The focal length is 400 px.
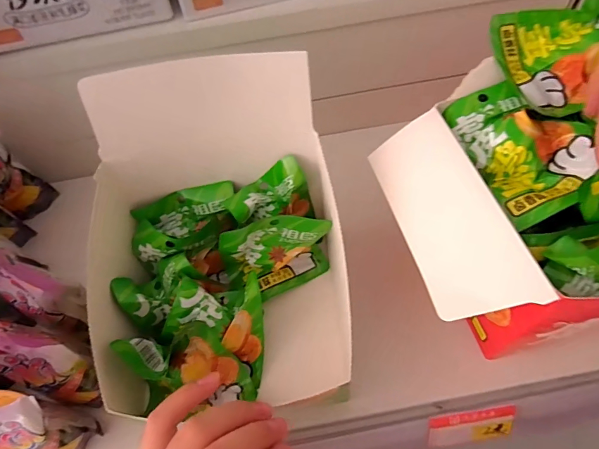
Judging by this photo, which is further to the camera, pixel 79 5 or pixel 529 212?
pixel 79 5

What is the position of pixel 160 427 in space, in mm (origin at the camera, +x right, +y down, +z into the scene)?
(-81, 118, 235)

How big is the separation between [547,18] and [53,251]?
20.82 inches

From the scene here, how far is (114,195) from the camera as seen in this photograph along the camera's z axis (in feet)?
1.038

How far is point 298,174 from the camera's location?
32.8 centimetres

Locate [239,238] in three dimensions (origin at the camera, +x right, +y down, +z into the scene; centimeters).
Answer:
(-4.5, 1.1, 30.5)

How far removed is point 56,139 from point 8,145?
4.3cm

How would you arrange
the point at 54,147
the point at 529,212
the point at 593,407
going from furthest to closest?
1. the point at 593,407
2. the point at 54,147
3. the point at 529,212

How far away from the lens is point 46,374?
27.6 cm

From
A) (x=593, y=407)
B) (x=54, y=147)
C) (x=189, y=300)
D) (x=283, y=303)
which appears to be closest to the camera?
(x=189, y=300)

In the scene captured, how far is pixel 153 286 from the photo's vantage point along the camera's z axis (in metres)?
0.347

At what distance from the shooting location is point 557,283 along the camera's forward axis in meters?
0.254

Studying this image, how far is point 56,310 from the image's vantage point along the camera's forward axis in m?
0.293

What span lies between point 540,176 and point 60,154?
44.2 centimetres

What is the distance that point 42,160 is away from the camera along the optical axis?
417 millimetres

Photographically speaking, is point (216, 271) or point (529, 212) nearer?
point (529, 212)

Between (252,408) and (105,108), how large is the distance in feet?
0.720

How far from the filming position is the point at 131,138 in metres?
0.303

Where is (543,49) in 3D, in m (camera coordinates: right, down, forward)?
(0.183, -0.132, 0.305)

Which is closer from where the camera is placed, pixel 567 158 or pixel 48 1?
pixel 567 158

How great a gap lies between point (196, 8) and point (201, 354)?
283 millimetres

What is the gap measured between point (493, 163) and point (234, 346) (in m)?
0.238

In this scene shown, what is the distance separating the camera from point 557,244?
24.7 cm
